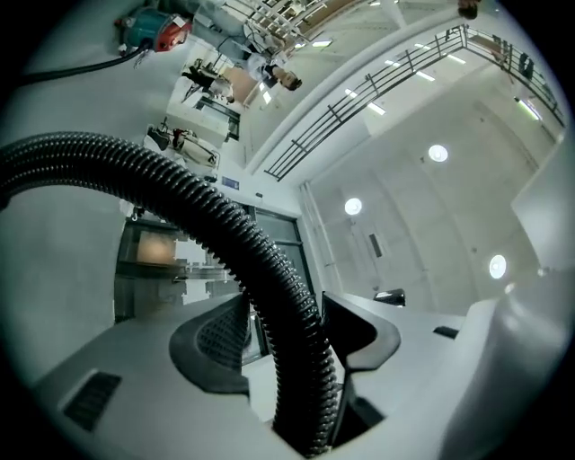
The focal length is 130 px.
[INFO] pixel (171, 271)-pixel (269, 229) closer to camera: Pixel (171, 271)
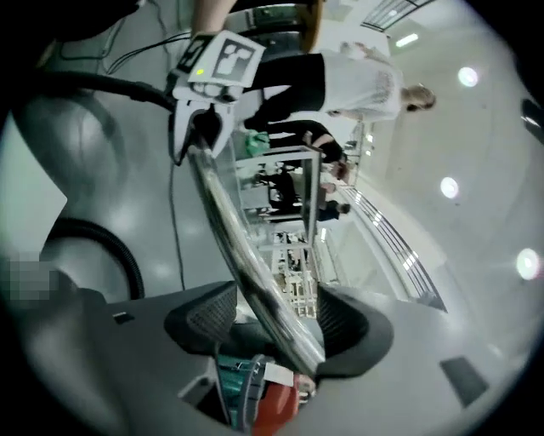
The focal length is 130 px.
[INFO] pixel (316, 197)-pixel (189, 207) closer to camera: Pixel (189, 207)
